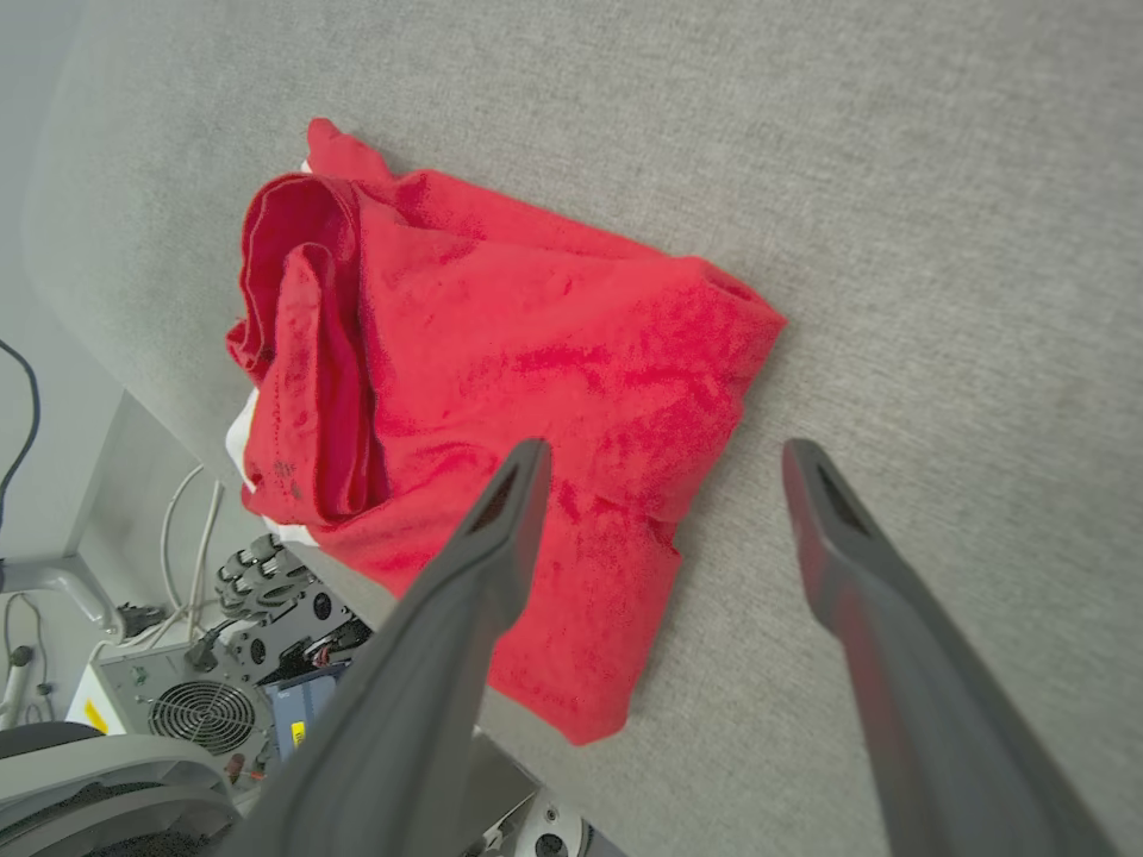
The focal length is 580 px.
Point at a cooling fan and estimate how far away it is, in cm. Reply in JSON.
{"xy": [185, 712], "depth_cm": 67.9}
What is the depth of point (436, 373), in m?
0.186
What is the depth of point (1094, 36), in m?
0.145
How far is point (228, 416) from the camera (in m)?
0.295
